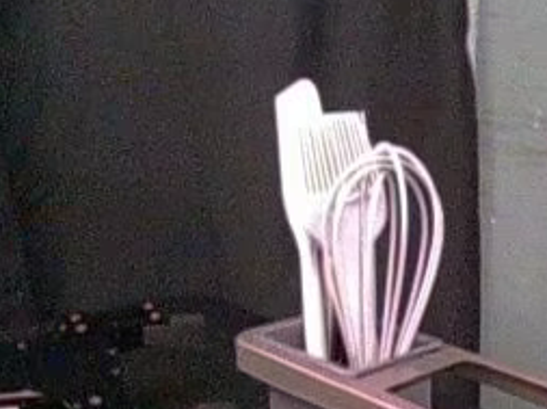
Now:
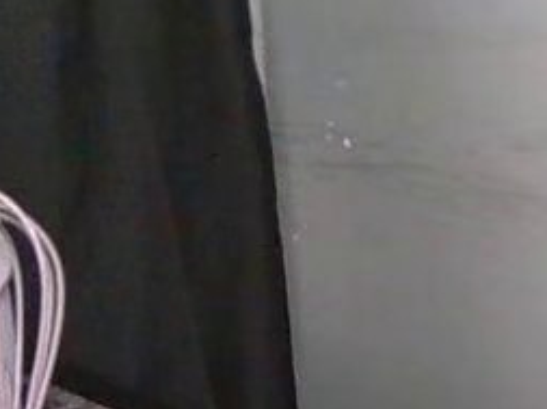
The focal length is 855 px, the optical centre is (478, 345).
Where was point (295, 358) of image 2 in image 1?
[482, 337]
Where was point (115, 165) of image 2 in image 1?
hidden
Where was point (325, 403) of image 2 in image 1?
hidden
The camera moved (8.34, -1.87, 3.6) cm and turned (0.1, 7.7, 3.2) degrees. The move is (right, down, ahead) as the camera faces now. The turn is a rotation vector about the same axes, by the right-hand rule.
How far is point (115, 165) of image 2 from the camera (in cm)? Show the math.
Match in image 1: hidden, so can't triangulate
Depth ≈ 89.4 cm
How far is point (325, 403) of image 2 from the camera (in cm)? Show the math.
Match in image 1: hidden, so can't triangulate
Depth ≈ 103.5 cm
